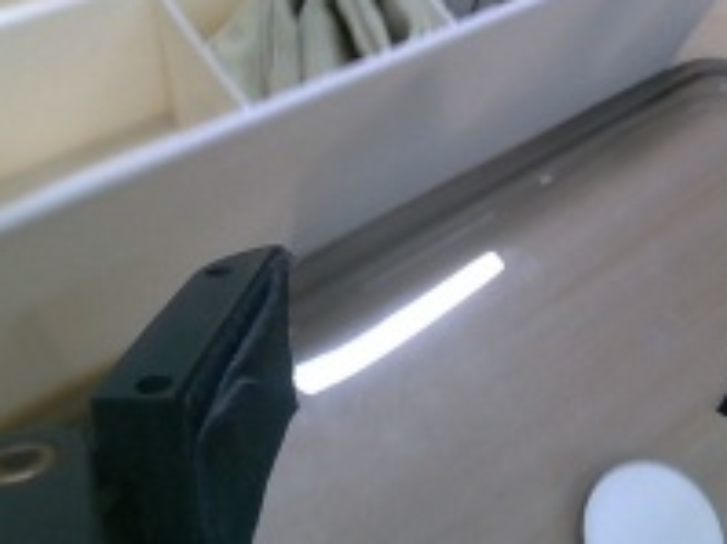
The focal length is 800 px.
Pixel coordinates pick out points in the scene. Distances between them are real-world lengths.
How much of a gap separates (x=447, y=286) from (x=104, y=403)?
15.0 cm

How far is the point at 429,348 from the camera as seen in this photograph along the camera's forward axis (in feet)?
0.669

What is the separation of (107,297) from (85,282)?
0.011 metres

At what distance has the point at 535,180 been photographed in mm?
234

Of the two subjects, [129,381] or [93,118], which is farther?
[93,118]

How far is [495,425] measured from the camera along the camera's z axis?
7.71 inches

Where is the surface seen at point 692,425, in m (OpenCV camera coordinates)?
(0.086, 0.040, 0.202)

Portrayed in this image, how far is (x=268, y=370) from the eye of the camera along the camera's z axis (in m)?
0.094

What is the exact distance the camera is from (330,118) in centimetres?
15.6

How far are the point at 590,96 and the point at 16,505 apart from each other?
0.210 m

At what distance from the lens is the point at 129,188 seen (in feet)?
0.444

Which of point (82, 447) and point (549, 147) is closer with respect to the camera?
point (82, 447)

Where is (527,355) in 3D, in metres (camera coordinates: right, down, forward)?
(0.043, 0.022, 0.206)

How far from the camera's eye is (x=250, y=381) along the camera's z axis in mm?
87

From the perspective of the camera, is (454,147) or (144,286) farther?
(454,147)

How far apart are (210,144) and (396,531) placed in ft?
0.319

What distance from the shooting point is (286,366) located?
10.2 centimetres

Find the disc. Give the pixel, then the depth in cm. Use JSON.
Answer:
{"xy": [652, 538], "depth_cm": 18.1}
